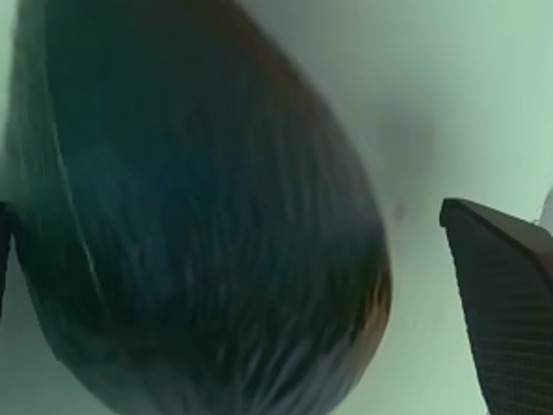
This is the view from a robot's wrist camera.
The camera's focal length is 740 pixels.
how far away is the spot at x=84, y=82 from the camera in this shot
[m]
I'd say 0.109 meters.
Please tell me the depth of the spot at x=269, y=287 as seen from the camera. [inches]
4.1 inches, roughly.
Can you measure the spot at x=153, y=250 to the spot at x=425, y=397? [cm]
Best guess: 8.3 centimeters.
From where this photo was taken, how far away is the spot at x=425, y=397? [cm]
16.2 centimeters.
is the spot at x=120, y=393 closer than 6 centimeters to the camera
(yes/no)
no
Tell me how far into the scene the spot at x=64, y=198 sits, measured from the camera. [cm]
About 10.8 centimeters.
